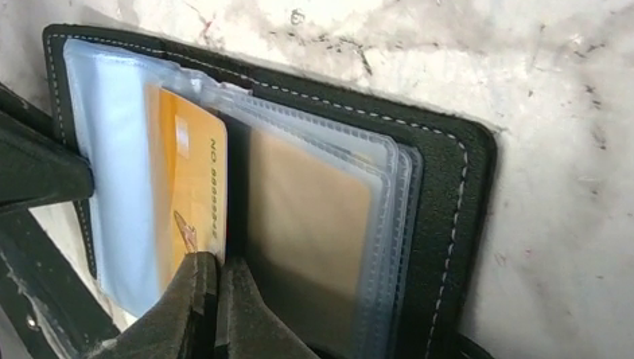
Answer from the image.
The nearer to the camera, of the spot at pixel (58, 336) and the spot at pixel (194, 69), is the spot at pixel (194, 69).
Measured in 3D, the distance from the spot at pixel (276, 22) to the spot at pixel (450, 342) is 0.077 m.
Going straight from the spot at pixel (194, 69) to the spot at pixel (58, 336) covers 0.227 m.
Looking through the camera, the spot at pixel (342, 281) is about 0.130 m away.
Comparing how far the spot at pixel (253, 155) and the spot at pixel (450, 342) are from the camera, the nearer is the spot at pixel (450, 342).
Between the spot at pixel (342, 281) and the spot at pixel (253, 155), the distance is 0.037 m.
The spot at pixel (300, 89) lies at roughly 0.128 m from the camera.
